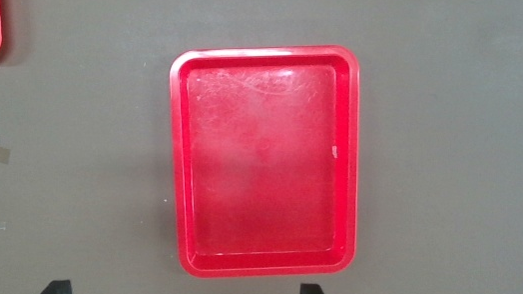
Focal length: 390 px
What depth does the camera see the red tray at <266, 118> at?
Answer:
approx. 576 millimetres
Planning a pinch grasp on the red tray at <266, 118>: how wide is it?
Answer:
approx. 264 millimetres
